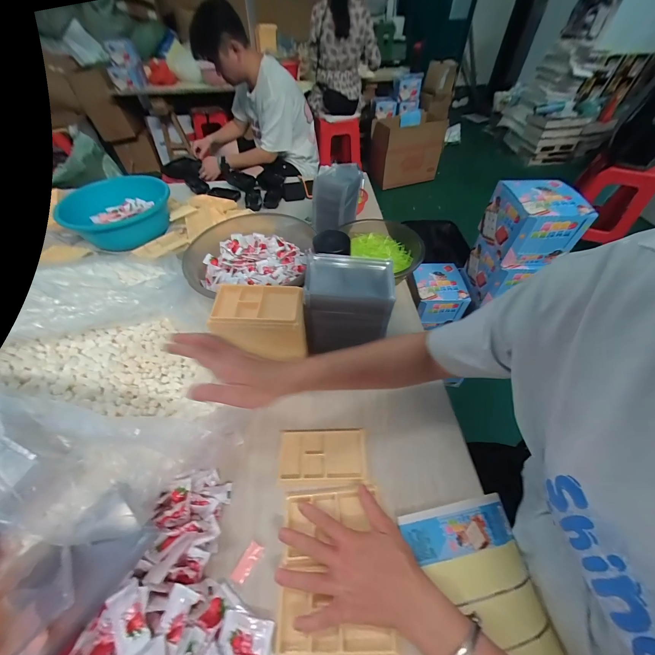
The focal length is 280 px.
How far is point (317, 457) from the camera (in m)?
0.413
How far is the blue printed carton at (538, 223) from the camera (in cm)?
66.9
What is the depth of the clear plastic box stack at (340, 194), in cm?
68.7
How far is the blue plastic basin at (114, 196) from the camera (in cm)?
80.3
